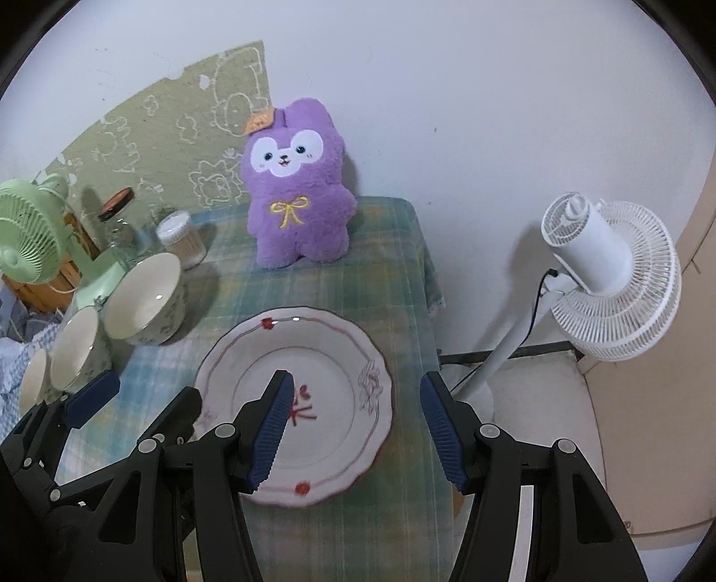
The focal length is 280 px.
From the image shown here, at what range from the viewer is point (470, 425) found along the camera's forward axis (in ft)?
0.26

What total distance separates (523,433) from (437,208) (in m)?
0.85

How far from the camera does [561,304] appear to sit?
381mm

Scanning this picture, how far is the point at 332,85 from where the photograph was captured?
0.909 ft

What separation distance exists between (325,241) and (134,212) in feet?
0.99

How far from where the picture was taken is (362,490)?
183mm

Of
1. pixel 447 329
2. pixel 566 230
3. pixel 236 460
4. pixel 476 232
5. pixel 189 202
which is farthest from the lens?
pixel 447 329

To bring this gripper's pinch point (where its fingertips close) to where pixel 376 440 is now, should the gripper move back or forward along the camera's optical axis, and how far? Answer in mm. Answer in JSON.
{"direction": "forward", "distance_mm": 51}

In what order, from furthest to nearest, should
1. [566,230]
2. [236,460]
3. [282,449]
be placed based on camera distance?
[566,230], [282,449], [236,460]

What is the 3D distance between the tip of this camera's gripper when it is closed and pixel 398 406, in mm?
112

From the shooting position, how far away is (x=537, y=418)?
80.7 centimetres

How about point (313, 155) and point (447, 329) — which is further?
point (447, 329)

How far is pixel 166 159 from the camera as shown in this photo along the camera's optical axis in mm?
332

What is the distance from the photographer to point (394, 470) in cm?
19.1

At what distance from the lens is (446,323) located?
28.98 inches

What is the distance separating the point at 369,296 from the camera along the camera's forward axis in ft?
0.97

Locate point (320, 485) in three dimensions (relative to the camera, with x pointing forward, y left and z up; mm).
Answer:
(164, 25, -126)

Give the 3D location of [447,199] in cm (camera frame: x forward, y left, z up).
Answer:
(42.5, -15.5, 18.1)

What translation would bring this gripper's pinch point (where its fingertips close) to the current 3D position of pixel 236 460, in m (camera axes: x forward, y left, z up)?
(-0.062, 0.037, -0.009)

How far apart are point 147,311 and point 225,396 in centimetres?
17.5

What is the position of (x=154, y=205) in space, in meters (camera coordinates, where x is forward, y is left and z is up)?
(0.400, 0.387, 0.195)

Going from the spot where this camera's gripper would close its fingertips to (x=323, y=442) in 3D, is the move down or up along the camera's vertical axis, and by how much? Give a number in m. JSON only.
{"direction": "down", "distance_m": 0.076}

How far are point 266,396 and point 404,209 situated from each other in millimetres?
362

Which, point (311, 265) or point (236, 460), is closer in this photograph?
point (236, 460)

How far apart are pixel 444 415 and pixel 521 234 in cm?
52.7

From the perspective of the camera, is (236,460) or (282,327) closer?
(236,460)

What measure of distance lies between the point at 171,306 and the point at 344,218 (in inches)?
8.63
